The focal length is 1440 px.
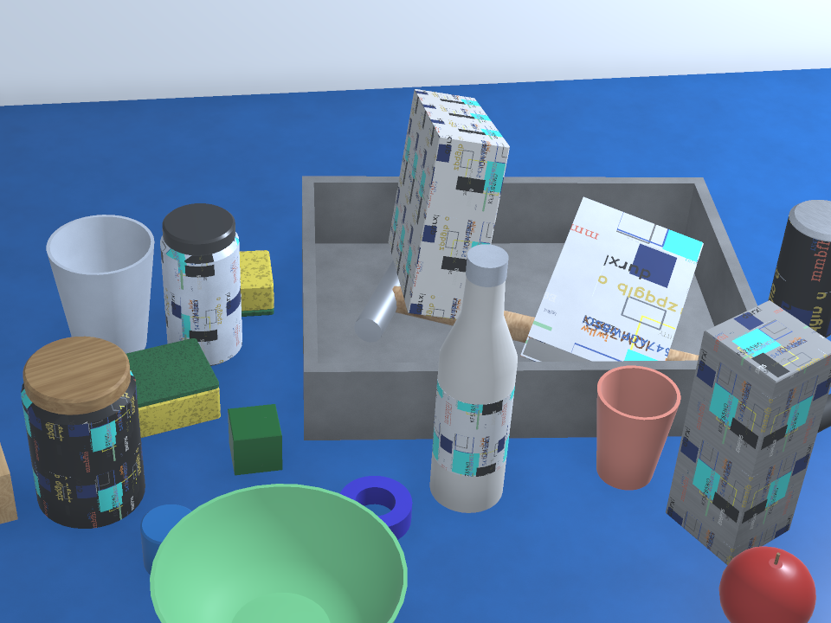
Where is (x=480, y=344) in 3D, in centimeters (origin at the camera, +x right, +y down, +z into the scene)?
(4.8, 2.5, 106.5)

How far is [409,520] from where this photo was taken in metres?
1.133

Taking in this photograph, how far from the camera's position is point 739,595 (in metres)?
1.037

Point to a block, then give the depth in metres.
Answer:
[254, 439], 1.159 metres

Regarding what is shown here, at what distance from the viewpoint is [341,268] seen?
141.2 centimetres

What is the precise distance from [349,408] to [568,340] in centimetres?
20.5

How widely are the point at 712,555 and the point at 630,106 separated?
0.720 meters

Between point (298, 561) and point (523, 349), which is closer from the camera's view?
point (298, 561)

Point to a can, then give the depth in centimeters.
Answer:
(806, 266), 130.5 centimeters

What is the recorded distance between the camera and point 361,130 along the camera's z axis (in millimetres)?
1633

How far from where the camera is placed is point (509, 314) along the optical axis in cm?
132.3

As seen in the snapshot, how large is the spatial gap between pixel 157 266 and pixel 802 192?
699 millimetres

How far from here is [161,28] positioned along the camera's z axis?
63.66 inches

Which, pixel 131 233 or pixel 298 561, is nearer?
pixel 298 561

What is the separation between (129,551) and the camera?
1.107 m

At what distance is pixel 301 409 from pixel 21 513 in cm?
25.1

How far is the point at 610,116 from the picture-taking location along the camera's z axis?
1.685 m

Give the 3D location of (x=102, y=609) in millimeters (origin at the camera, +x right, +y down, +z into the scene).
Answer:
(-230, 219, 1060)
